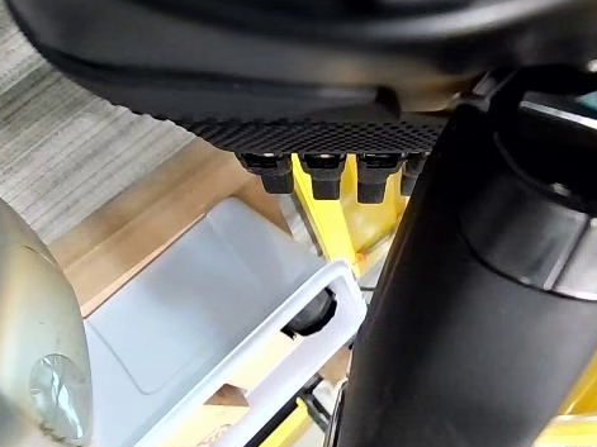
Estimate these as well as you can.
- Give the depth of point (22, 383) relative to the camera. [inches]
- 10.0 inches.
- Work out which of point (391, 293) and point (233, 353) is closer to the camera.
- Point (391, 293).
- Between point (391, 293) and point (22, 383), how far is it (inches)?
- 10.6 inches.
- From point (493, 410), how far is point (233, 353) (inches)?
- 23.6 inches.
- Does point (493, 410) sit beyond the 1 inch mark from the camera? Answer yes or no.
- Yes.
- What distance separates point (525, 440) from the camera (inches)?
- 2.5 inches.
